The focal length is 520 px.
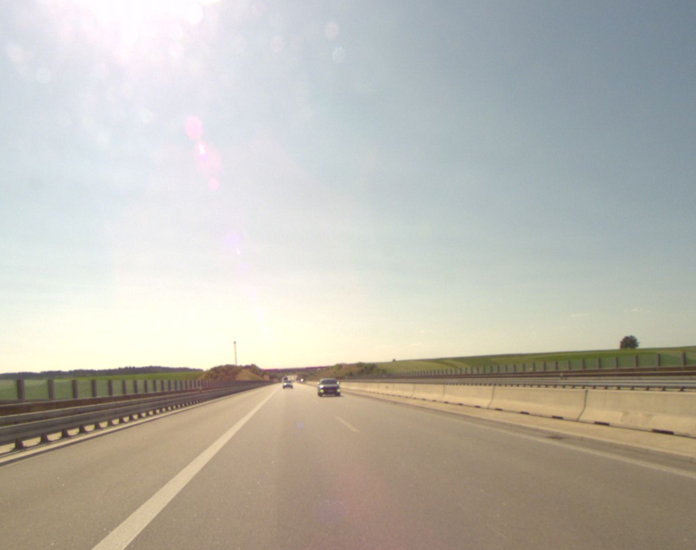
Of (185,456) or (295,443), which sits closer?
(185,456)

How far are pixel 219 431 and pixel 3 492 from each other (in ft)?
29.3

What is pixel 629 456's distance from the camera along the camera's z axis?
32.3 ft

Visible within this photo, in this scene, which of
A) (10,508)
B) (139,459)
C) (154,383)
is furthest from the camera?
(154,383)

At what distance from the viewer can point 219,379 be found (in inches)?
2310

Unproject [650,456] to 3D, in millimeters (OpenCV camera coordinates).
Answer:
(5213, 3205, 9376)

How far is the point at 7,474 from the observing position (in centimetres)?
882

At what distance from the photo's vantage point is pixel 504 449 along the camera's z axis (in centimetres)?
1117

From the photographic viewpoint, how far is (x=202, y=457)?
34.6 feet

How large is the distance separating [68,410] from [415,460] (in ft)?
42.7

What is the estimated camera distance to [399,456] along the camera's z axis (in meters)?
10.4

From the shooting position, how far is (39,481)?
319 inches

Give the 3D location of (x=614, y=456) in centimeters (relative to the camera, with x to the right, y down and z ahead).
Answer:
(491, 341, 995)

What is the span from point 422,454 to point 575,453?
2.92 meters

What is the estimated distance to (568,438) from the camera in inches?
474

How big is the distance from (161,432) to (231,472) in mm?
8670

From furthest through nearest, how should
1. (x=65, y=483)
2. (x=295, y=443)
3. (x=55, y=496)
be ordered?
(x=295, y=443) → (x=65, y=483) → (x=55, y=496)

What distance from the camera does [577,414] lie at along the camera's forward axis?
13.9 meters

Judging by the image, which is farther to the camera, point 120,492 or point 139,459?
point 139,459

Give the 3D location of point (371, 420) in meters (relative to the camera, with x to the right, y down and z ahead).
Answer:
(0.79, 5.38, 19.01)

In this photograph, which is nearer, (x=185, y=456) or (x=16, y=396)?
(x=185, y=456)

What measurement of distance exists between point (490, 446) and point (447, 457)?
1.96 meters

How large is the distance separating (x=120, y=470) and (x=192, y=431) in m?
7.50
